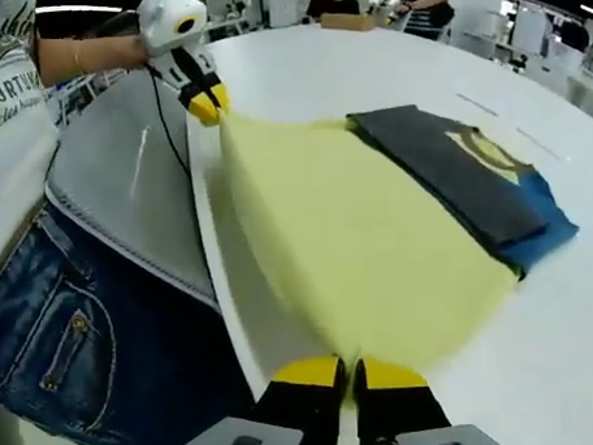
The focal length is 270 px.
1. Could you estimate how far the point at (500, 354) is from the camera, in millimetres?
It's roughly 152 mm from the lens.
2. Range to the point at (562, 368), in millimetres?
Estimated at 122 mm.
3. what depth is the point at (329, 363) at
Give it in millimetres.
Estimated at 99 mm.
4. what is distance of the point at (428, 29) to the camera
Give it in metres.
Estimated at 1.263 m.
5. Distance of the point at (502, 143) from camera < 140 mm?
No
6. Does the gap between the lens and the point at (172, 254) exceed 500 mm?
No
